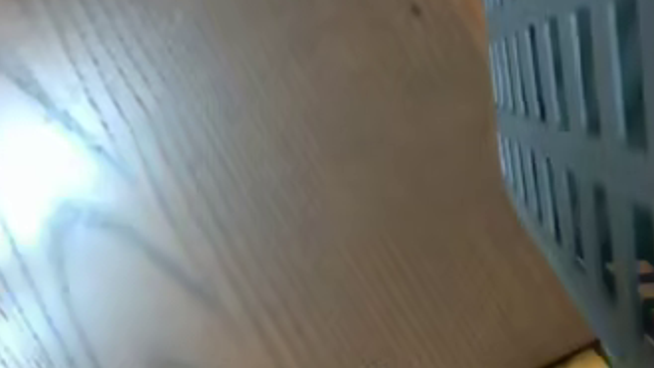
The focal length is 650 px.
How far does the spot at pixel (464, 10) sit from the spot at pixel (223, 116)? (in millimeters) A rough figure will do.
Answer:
129 mm
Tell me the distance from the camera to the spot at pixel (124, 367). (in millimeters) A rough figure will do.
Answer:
347 mm
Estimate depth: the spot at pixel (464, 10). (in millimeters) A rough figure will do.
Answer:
317 mm
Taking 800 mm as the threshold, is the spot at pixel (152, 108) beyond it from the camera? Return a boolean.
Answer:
False
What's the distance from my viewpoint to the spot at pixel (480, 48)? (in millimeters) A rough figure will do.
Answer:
319 mm
